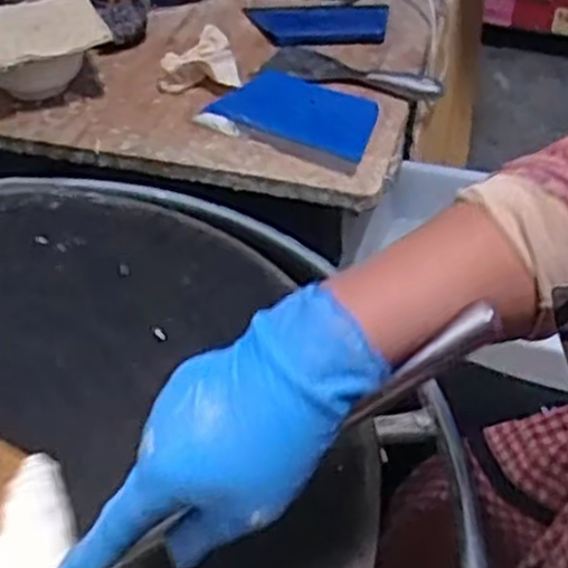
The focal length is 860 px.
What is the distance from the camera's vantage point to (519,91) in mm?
2015

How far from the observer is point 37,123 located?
35.15 inches

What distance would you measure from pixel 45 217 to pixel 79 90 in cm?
25.1

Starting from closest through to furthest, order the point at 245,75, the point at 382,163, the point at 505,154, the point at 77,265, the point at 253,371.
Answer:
1. the point at 253,371
2. the point at 77,265
3. the point at 382,163
4. the point at 245,75
5. the point at 505,154

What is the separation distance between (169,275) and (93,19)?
1.212 feet

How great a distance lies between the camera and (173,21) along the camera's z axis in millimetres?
1090

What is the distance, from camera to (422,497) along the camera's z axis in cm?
64.2

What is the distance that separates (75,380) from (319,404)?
0.978 feet

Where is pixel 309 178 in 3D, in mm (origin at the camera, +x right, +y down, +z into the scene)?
(24, -102, 819)

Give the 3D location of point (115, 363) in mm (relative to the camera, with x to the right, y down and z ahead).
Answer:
(-123, 58, 627)

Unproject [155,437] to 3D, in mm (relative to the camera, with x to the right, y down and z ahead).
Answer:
(-57, 68, 383)

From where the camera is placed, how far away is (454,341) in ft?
1.284

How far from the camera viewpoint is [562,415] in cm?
58.3

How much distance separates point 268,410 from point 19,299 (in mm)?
364

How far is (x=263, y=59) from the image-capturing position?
0.991 meters

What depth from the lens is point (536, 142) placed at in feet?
6.771

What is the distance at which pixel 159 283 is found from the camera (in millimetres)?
689

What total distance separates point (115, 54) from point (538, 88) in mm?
1330

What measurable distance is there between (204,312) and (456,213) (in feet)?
0.960

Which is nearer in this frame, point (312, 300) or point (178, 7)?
point (312, 300)

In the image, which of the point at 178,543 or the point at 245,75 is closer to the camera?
the point at 178,543

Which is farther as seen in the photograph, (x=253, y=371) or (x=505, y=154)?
(x=505, y=154)

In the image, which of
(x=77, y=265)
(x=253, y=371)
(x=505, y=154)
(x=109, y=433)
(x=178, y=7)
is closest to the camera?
(x=253, y=371)
